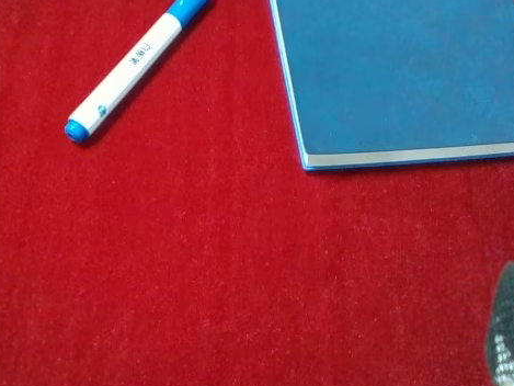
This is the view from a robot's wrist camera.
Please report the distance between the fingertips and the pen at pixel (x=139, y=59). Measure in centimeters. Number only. 29.9
